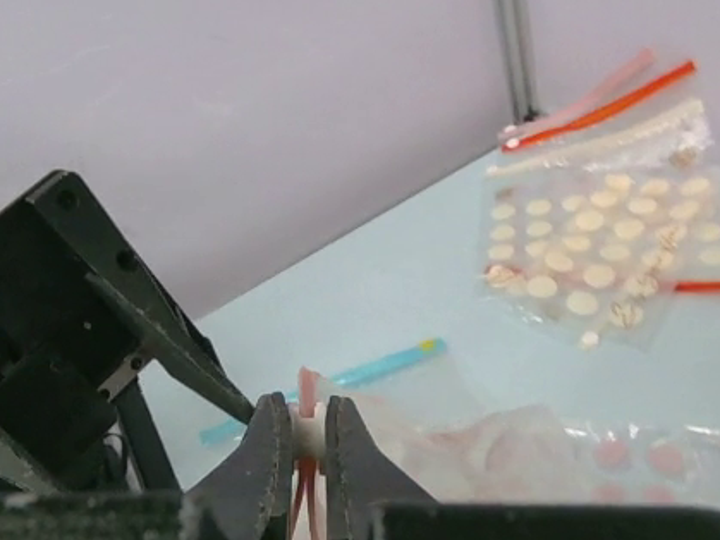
How far into the scene is the surface at (428, 372), counting from the camera, in inches? -> It's 26.3 inches away.
How far apart, point to point, are the surface at (428, 372) and the surface at (499, 159), in inches? -> Around 14.4 inches, point to point.
Say whether the surface at (499, 159) sits closer to the lens than the surface at (241, 473) does. Write 1 for yes and 0 for no. -> 0
the surface at (401, 325) or the surface at (526, 521) nearer to camera -> The surface at (526, 521) is nearer.
Please determine how far apart the surface at (241, 473) and the surface at (401, 325) are. Report lengths in inches. -> It comes to 25.0 inches.
how far away is the surface at (286, 362) from the camera in this shot
Report lengths in inches. -> It's 29.1 inches away.
Let me know the depth of the surface at (488, 386). Report lengths in inches. -> The surface at (488, 386) sits about 25.1 inches away.
